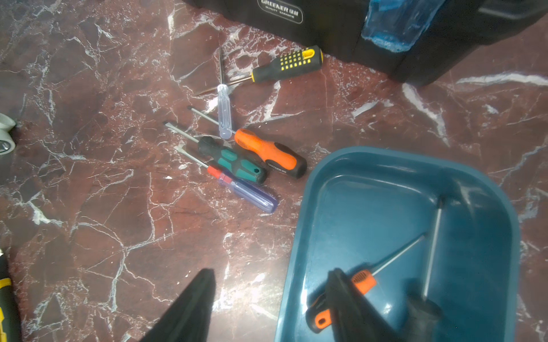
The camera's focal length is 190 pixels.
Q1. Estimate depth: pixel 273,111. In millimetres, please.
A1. Roughly 268 millimetres from the viewpoint.

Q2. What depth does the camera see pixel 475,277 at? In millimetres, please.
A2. I'd say 166 millimetres.

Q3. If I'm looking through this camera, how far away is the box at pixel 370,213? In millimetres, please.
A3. The depth is 224 millimetres.

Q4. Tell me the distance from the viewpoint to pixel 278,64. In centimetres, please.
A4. 24.8 centimetres or so.

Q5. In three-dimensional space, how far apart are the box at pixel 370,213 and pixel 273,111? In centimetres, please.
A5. approx 17.3 centimetres

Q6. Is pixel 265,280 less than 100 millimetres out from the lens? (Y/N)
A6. N

